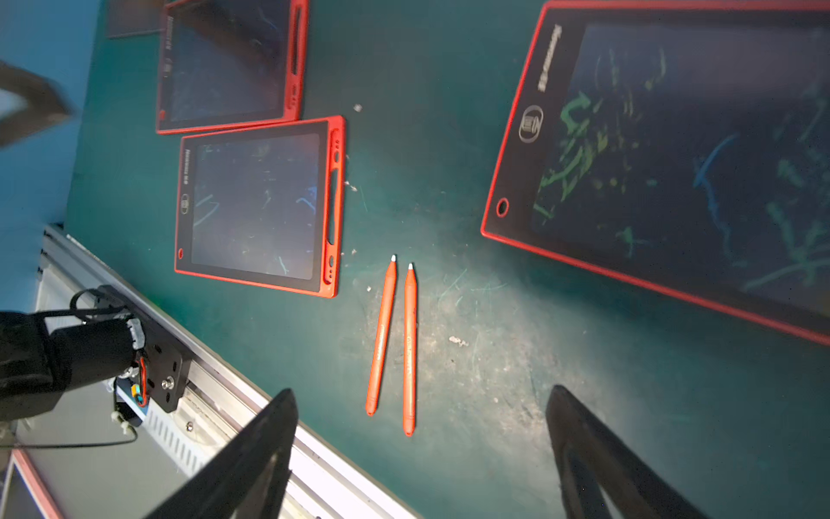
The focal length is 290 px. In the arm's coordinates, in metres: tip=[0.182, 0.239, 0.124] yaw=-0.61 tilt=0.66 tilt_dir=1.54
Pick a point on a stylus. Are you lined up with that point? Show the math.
Stylus: at (387, 298)
Where the gripper would land if it went straight down: (481, 334)
Error right in the picture ≈ -0.071 m
Error up in the picture ≈ 0.020 m
Picture right, in the arm's axes = (cos(yaw), sin(yaw)) = (cos(-0.61), sin(-0.61)) = (0.820, -0.573)
Picture up, in the arm's axes = (-sin(yaw), cos(yaw)) = (0.573, 0.820)
Move = error right * picture right + error up * picture up = -0.071 * (0.820, -0.573) + 0.020 * (0.573, 0.820) = (-0.047, 0.057) m
Target = tip + move = (0.182, 0.239) + (-0.047, 0.057) = (0.135, 0.296) m
Length of the move = sqrt((-0.047)^2 + 0.057^2) = 0.074 m
Lined up (within 0.02 m)? 0.074 >= 0.02, so no
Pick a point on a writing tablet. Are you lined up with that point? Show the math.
Writing tablet: at (260, 179)
Where the gripper would land if it went straight down: (481, 334)
Error right in the picture ≈ -0.210 m
Error up in the picture ≈ 0.120 m
Picture right, in the arm's axes = (cos(yaw), sin(yaw)) = (cos(-0.61), sin(-0.61)) = (0.820, -0.573)
Picture up, in the arm's axes = (-sin(yaw), cos(yaw)) = (0.573, 0.820)
Move = error right * picture right + error up * picture up = -0.210 * (0.820, -0.573) + 0.120 * (0.573, 0.820) = (-0.103, 0.219) m
Target = tip + move = (0.182, 0.239) + (-0.103, 0.219) = (0.079, 0.458) m
Length of the move = sqrt((-0.103)^2 + 0.219^2) = 0.242 m
Lined up (within 0.02 m)? 0.242 >= 0.02, so no
